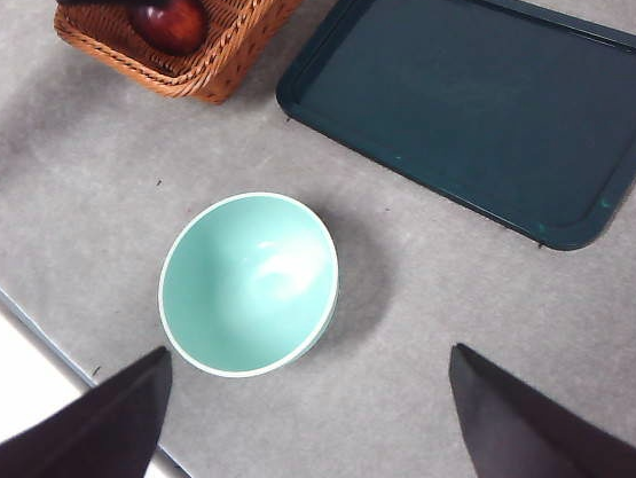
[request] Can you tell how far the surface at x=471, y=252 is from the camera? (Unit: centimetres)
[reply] 34.6 centimetres
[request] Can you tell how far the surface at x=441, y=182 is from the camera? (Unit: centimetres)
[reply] 36.2 centimetres
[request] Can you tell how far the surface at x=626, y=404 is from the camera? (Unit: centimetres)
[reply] 29.4 centimetres
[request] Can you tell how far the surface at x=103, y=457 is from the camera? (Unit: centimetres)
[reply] 9.0 centimetres
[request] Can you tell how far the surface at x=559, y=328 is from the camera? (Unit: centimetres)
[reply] 31.6 centimetres
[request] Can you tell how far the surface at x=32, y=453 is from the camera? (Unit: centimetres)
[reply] 7.7 centimetres
